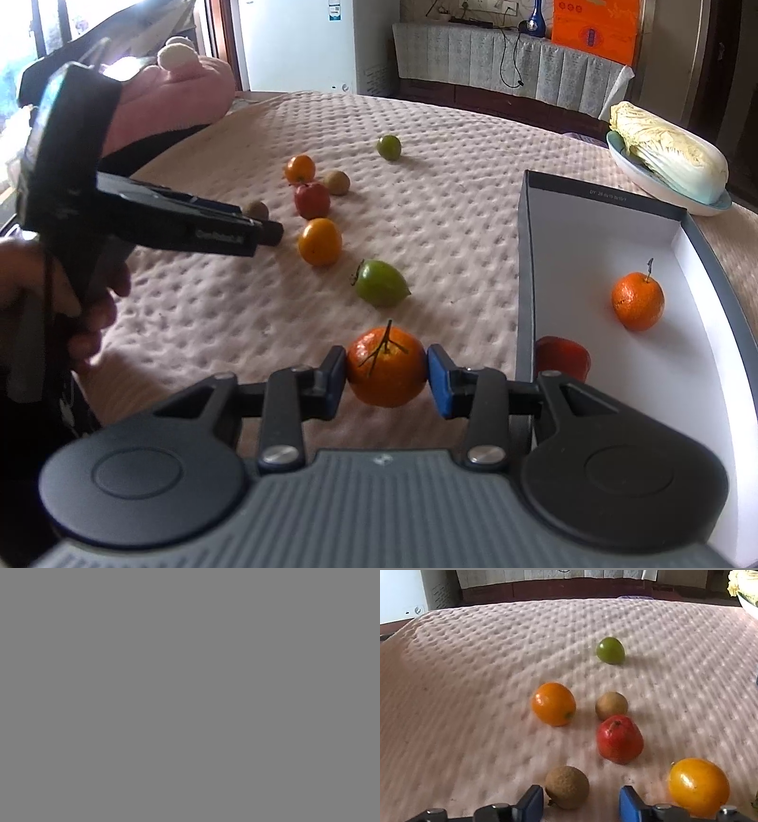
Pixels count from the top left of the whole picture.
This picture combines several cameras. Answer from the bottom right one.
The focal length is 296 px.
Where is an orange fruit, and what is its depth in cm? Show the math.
Position in the image: (553, 704)
Edge pixels: (534, 694), (574, 714)
Apparent span = √((574 - 534)² + (714 - 694)²) = 45 px
Physical span ≈ 3.3 cm
Distance = focal length × physical span / apparent span = 296 × 3.3 / 45 = 21.7 cm
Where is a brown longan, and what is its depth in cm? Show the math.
Position in the image: (566, 786)
Edge pixels: (562, 765), (572, 809)
Apparent span = √((572 - 562)² + (809 - 765)²) = 45 px
Physical span ≈ 2.6 cm
Distance = focal length × physical span / apparent span = 296 × 2.6 / 45 = 17.1 cm
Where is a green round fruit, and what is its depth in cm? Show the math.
Position in the image: (610, 650)
Edge pixels: (595, 650), (625, 650)
Apparent span = 625 - 595 = 30 px
Physical span ≈ 2.9 cm
Distance = focal length × physical span / apparent span = 296 × 2.9 / 30 = 28.6 cm
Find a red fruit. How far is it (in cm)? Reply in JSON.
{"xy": [620, 738], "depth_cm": 18.5}
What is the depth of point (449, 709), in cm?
23.8
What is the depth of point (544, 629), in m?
0.361
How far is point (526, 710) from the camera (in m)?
0.239
